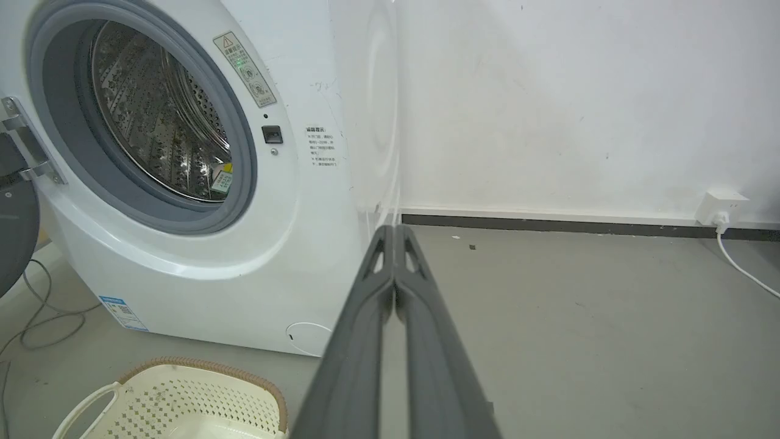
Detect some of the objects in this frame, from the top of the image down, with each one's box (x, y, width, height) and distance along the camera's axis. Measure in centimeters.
1. white washing machine: [0, 0, 400, 355]; 61.8 cm
2. white plastic laundry basket: [54, 357, 233, 82]; 51.4 cm

